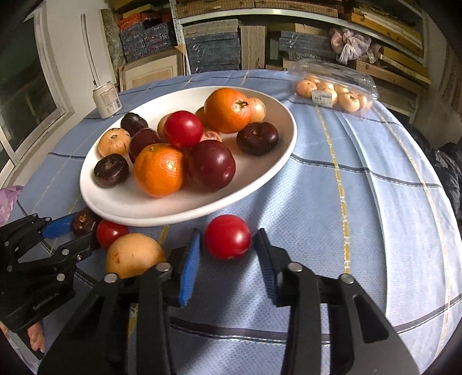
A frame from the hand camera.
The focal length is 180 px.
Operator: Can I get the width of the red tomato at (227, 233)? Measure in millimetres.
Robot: 30
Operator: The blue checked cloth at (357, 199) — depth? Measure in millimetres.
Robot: 138
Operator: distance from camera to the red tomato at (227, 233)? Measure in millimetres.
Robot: 109
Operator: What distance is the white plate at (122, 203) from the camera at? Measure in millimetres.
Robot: 147
